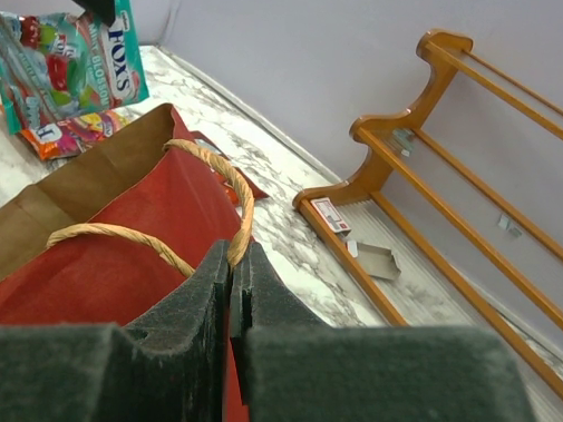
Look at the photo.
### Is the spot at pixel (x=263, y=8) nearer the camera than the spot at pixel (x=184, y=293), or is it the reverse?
It's the spot at pixel (x=184, y=293).

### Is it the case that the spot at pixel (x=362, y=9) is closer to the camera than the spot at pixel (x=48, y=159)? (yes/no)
no

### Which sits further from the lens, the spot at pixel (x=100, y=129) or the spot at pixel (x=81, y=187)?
The spot at pixel (x=100, y=129).

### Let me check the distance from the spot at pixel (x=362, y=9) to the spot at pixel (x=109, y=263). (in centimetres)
Approximately 68.0 cm.

